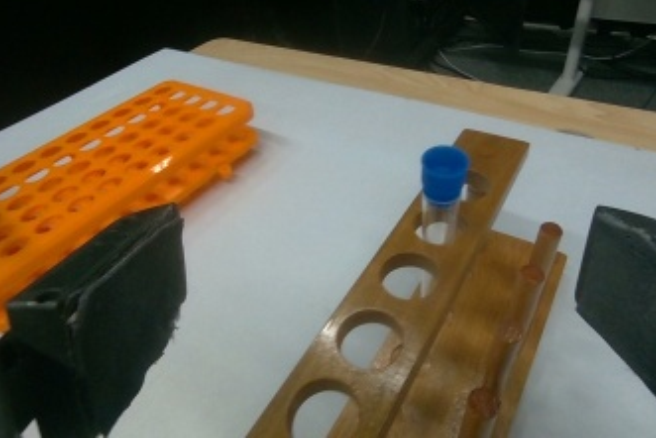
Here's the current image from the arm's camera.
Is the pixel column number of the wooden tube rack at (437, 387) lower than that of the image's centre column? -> no
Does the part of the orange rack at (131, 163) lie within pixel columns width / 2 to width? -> no
